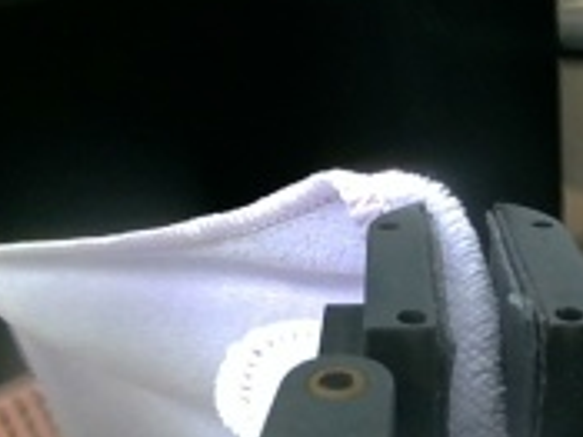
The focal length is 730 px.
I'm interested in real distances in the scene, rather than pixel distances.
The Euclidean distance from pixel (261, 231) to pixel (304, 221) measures 1.1 cm.
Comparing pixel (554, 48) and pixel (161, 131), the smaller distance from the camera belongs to pixel (161, 131).
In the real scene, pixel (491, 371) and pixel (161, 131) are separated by 96.1 cm, point to point.
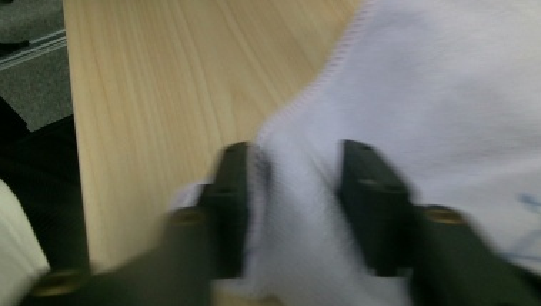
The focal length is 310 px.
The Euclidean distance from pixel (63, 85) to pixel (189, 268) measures 117.1 cm.
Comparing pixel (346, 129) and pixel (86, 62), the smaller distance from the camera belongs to pixel (346, 129).
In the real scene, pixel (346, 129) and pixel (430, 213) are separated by 4.3 cm, point to point.
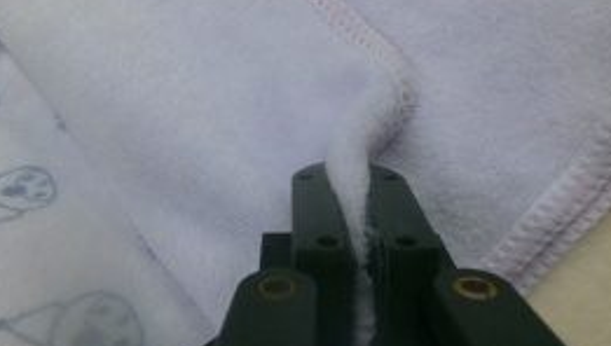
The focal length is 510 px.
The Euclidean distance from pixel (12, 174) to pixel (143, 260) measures 5.0 cm.
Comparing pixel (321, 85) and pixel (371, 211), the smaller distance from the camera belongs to pixel (371, 211).
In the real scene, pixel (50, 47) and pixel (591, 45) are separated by 15.3 cm, point to point.
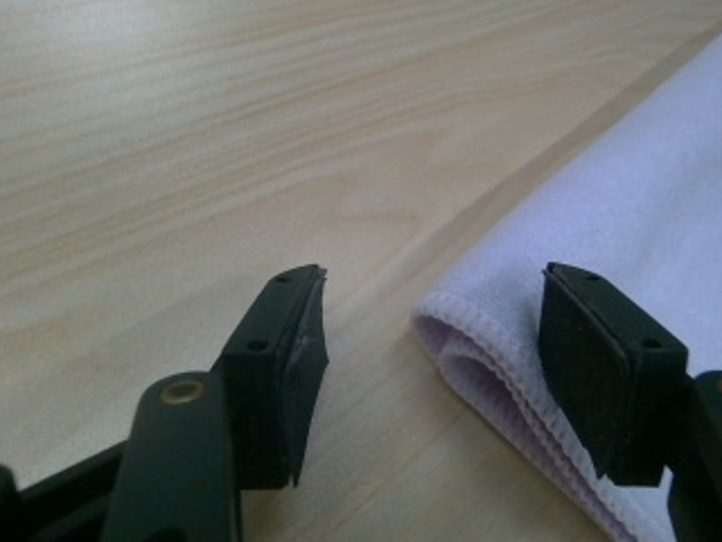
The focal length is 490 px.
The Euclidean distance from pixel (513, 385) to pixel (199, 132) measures 10.6 cm.
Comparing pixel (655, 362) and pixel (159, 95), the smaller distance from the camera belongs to pixel (655, 362).
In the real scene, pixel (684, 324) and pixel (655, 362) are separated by 8.1 cm, point to point.
